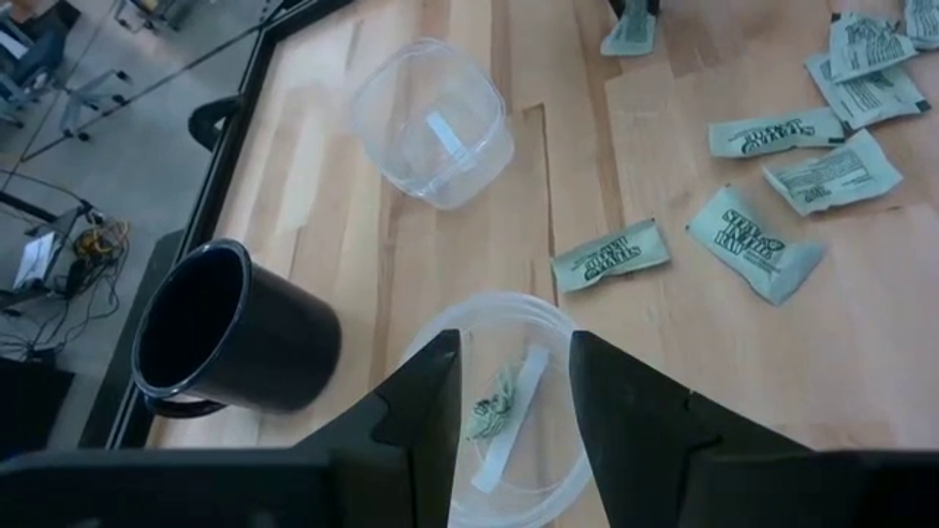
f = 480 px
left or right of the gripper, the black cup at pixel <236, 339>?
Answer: left
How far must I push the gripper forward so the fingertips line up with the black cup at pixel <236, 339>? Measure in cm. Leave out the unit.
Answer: 13.6
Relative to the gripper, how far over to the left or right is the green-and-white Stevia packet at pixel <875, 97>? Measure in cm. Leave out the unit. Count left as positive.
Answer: -19.1
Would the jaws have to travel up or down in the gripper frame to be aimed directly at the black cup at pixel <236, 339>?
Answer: down
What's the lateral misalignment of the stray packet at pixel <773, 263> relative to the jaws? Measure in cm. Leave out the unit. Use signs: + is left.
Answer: -13.2
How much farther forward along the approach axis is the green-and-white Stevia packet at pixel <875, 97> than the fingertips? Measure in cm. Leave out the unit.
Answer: 15.5
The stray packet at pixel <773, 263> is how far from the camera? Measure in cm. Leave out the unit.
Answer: 22.3
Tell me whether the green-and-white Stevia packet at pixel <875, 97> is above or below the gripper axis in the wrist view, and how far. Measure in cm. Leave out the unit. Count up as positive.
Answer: 5.5
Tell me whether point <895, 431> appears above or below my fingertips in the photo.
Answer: below
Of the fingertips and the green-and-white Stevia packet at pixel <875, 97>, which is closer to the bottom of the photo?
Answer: the fingertips
